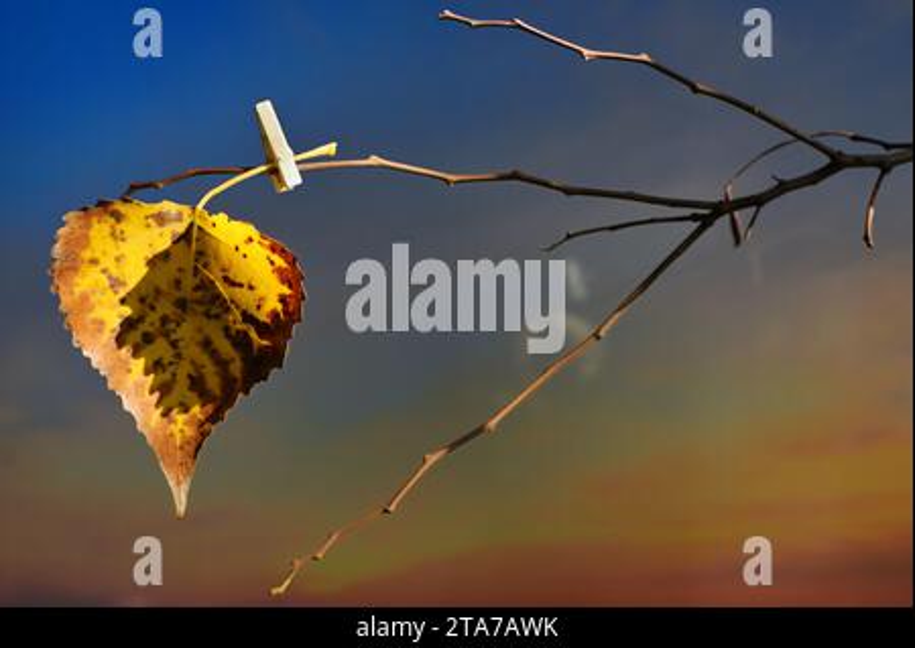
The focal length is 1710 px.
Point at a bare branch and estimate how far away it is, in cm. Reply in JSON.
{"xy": [503, 411], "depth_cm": 43.0}
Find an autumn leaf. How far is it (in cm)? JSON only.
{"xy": [173, 317], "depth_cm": 46.2}
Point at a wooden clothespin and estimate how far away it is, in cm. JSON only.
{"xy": [277, 149], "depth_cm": 45.8}
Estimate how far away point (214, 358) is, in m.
0.463
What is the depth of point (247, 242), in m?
0.478
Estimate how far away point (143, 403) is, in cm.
45.6
